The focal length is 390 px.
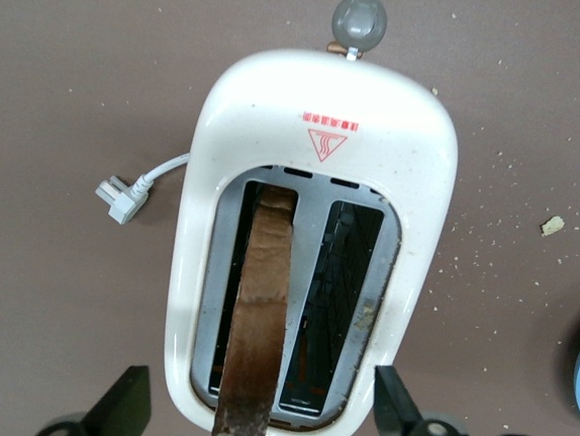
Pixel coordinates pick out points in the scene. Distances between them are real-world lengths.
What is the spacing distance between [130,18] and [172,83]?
57 millimetres

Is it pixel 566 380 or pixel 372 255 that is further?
pixel 566 380

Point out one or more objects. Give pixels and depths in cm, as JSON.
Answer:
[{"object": "toast slice", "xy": [259, 313], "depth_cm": 13.9}]

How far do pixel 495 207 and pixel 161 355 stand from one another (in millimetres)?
358

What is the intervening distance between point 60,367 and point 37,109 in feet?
0.903

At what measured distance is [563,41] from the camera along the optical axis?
29.8 centimetres

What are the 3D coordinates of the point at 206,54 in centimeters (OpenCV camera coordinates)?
(-6.7, -13.1, 31.6)

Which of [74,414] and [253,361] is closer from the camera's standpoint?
[253,361]

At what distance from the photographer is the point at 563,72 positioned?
305 millimetres

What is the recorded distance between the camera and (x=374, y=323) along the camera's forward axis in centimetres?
20.1

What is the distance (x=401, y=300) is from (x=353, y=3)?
140 mm

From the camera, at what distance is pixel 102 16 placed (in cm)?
31.2

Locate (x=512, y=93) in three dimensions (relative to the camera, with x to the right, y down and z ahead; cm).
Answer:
(17.7, -9.9, 31.1)

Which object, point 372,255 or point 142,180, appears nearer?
point 372,255

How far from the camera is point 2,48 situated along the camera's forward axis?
32.4 centimetres

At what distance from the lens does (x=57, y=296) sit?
15.54 inches

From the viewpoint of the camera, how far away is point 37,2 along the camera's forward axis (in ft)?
1.022

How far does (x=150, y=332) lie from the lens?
40.1 centimetres
